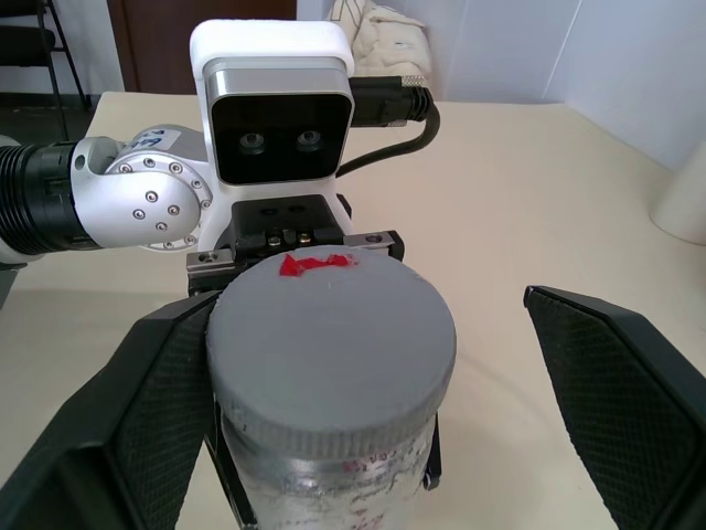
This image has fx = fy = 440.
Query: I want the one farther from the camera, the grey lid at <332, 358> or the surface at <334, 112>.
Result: surface at <334, 112>
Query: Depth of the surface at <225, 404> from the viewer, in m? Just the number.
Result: 0.077
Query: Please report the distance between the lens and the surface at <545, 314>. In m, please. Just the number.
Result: 0.094
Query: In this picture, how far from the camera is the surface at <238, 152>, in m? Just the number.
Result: 0.141
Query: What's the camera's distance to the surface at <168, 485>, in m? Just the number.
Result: 0.067
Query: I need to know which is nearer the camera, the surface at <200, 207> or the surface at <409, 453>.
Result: surface at <409, 453>
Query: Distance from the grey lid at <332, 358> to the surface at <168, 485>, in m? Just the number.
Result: 0.033
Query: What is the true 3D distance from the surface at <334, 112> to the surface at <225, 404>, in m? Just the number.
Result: 0.093
